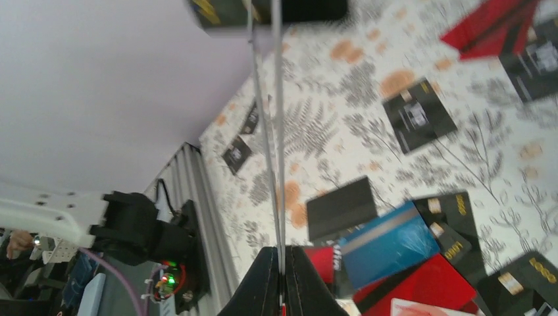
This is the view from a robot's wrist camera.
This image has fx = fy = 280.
| nearer the camera, the spot at <44, 17> or the spot at <401, 197> | the spot at <401, 197> |
| the spot at <194, 57> depth beyond the spot at <329, 117> | 207mm |
| closer to camera (the spot at <188, 91> vs the spot at <378, 149>) | the spot at <378, 149> |
| distance from camera to the spot at <358, 33> | 441mm |
| the spot at <378, 149> distance from the spot at <329, 117> | 102mm |
